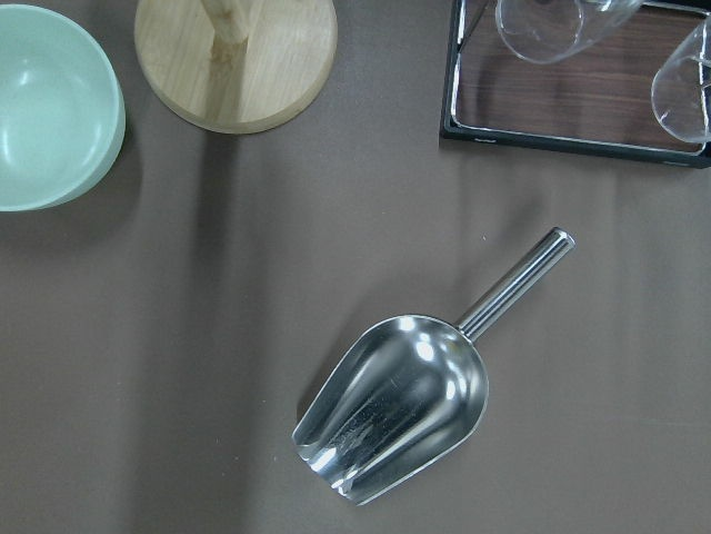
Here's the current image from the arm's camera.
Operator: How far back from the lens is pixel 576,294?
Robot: I'd say 38.9 centimeters.
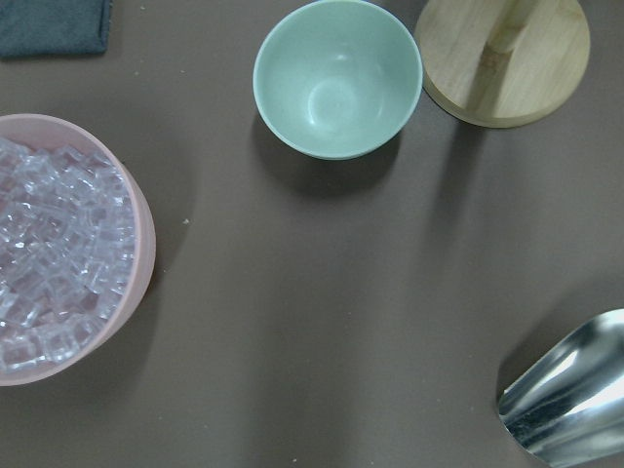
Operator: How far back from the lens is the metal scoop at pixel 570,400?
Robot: I'd say 34.8 centimeters.
